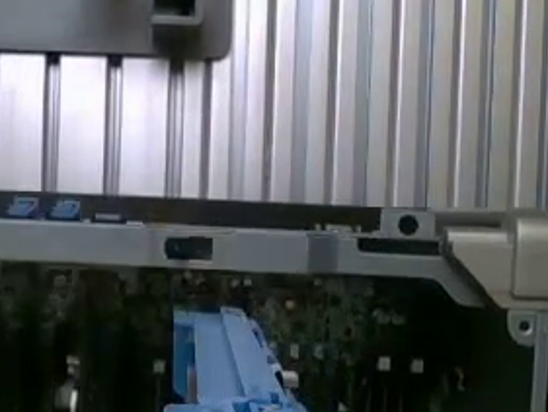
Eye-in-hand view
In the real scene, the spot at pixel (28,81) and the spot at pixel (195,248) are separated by 0.220 meters, point to point.
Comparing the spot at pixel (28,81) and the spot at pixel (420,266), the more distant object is the spot at pixel (28,81).
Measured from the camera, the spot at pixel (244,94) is 0.492 meters away.
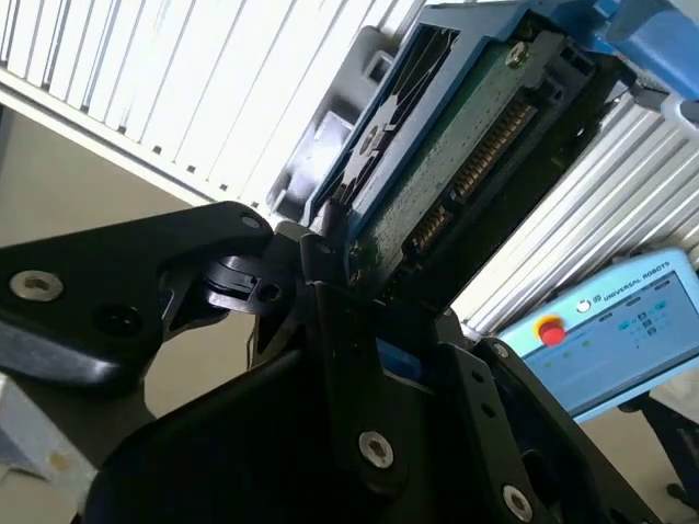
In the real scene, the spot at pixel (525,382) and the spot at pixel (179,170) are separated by 0.468 meters, point to point.
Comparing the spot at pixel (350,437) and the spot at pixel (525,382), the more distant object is the spot at pixel (525,382).
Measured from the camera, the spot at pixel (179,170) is 0.488 meters away.
